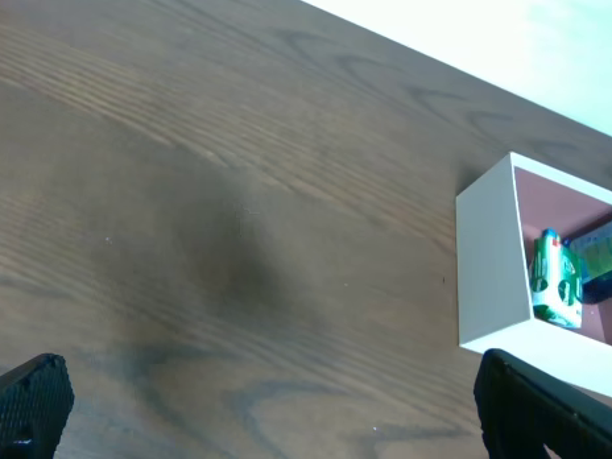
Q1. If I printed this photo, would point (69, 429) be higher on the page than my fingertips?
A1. nope

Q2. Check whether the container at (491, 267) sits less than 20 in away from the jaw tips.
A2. yep

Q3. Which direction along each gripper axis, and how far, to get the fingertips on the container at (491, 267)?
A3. right 8.6 in / down 5.8 in / forward 11.0 in

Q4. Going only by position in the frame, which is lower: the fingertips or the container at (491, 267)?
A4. the fingertips

